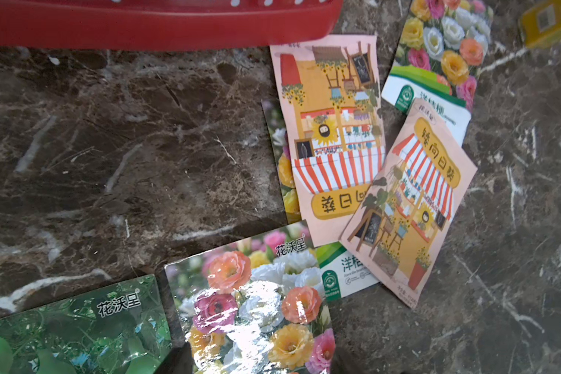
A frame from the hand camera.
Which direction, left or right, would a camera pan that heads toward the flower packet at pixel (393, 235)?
Right.
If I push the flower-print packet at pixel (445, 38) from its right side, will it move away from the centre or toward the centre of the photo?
Toward the centre.
